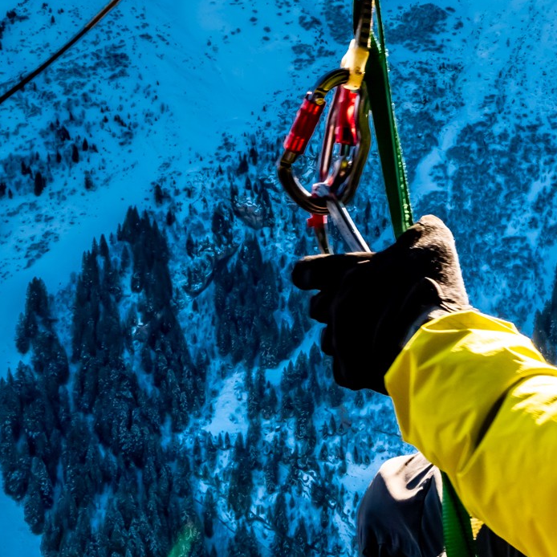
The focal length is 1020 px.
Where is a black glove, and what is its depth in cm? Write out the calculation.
Position in the image: (381, 299)
Opposite edges: (322, 347), (453, 238)
Size in the image = √((453 - 322)² + (347 - 238)²) = 170 px
Real size ≈ 12.4 cm
Distance = focal length · real size / size in the image = 1020 · 12.4 / 170 = 74.4 cm
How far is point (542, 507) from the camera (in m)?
0.556
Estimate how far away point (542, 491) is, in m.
0.556
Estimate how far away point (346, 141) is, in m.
0.752
